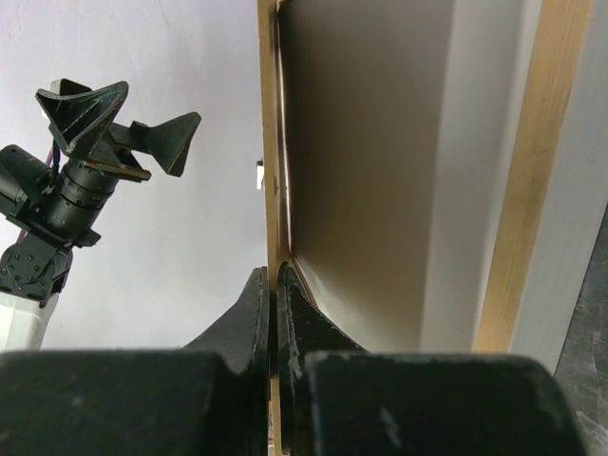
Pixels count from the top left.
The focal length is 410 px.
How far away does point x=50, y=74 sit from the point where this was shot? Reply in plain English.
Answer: About 61.4 centimetres from the camera.
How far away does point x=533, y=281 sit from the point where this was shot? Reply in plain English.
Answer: About 14.4 centimetres from the camera.
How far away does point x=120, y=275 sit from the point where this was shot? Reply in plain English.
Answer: About 77.5 centimetres from the camera.
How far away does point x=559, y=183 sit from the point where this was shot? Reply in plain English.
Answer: About 13.0 centimetres from the camera.
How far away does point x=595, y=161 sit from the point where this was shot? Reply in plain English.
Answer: About 11.8 centimetres from the camera.
